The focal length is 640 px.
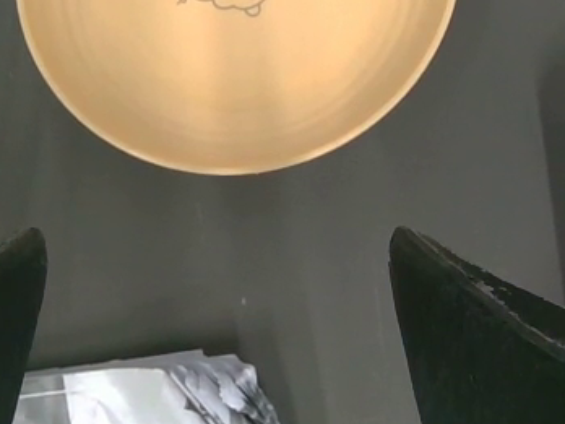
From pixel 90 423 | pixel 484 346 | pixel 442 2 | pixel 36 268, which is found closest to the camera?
pixel 484 346

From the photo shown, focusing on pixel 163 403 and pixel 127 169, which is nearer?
pixel 163 403

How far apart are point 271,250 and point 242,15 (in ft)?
0.368

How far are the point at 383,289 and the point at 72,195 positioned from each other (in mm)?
155

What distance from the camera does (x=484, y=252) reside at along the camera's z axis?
0.301 metres

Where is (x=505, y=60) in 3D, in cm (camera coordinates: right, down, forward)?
(10.4, -7.1, 30.2)

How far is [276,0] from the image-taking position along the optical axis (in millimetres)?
295

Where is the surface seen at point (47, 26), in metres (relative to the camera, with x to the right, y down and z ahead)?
(-0.109, -0.085, 0.280)

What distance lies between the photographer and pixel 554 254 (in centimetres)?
30.1

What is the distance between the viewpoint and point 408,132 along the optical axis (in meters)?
0.302

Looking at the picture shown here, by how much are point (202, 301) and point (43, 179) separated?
98 millimetres

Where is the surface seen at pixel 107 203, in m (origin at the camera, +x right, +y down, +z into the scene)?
(-0.085, -0.004, 0.303)

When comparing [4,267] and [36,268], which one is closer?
[4,267]

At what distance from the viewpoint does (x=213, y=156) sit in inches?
10.89

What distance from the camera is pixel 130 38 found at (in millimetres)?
294

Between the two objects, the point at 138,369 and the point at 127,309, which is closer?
the point at 138,369

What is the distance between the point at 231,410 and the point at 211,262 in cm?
7.0

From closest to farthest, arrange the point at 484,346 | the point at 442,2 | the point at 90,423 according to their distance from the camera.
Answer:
1. the point at 484,346
2. the point at 442,2
3. the point at 90,423

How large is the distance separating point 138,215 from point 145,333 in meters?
0.056

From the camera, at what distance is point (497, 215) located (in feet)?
0.987

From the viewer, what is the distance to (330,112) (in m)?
0.286

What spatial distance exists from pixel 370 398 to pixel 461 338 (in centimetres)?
20.3

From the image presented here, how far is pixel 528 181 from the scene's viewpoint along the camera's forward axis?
0.988 feet
